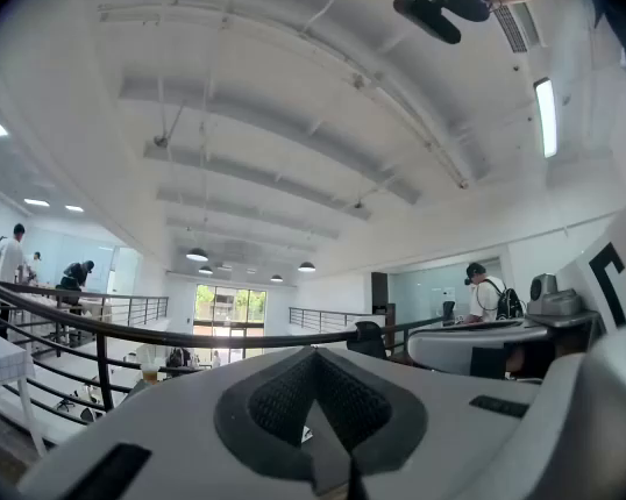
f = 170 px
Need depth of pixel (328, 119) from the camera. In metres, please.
2.379
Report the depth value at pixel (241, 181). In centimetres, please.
390.1
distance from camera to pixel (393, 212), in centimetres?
480.5
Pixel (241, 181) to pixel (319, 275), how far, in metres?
4.393
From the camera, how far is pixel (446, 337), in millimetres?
97
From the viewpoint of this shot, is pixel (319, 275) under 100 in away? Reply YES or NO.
NO
